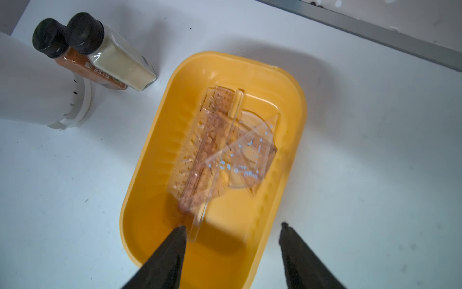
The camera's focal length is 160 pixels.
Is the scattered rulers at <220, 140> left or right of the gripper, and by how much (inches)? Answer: Left 0.7 in.
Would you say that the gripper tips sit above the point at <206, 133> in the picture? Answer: No.
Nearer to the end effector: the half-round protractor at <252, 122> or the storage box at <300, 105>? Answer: The storage box.
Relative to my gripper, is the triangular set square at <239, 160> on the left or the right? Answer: Right.
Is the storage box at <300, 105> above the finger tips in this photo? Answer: Yes.
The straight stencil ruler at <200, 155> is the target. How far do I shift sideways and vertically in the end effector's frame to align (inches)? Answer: Left 1.8 in, down 1.2 in.
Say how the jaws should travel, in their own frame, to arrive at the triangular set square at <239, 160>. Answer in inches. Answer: Right 0.4 in, down 1.3 in, forward 5.1 in.
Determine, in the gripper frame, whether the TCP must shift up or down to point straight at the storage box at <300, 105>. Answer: Up.
